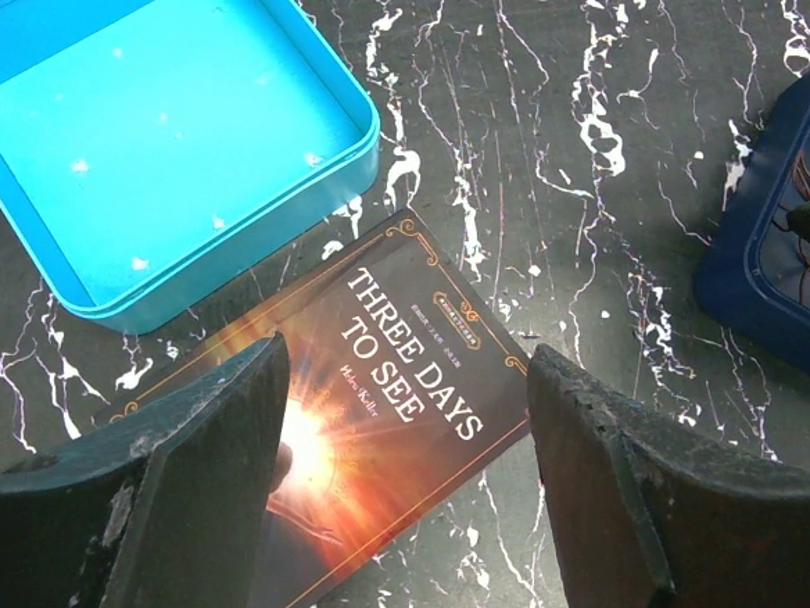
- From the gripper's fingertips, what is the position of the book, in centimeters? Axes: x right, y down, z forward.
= (-0.2, 5.3, 17.2)
